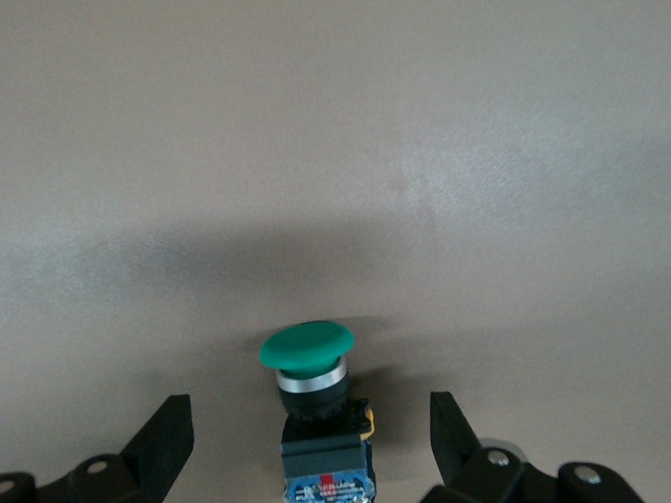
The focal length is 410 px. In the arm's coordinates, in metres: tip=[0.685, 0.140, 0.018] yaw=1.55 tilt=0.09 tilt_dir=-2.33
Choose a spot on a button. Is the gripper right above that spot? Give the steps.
Button: pixel (306, 352)
Going straight down, the gripper lands at: (311, 400)
Gap right in the image ~ -0.002 m
Gap up in the image ~ 0.020 m
Image right, in the arm's axes = (cos(yaw), sin(yaw)) = (cos(1.55), sin(1.55)) = (0.021, 1.000)
Image up, in the arm's axes = (-sin(yaw), cos(yaw)) = (-1.000, 0.021)
Move = gap right * image right + gap up * image up = -0.002 * (0.021, 1.000) + 0.020 * (-1.000, 0.021) = (-0.020, -0.002) m
New position = tip + move = (0.685, 0.140) + (-0.020, -0.002) = (0.665, 0.138) m
Distance to move = sqrt((-0.020)**2 + (-0.002)**2) = 0.02010 m
Lined up (within 0.02 m)? 0.02010 >= 0.02, so no
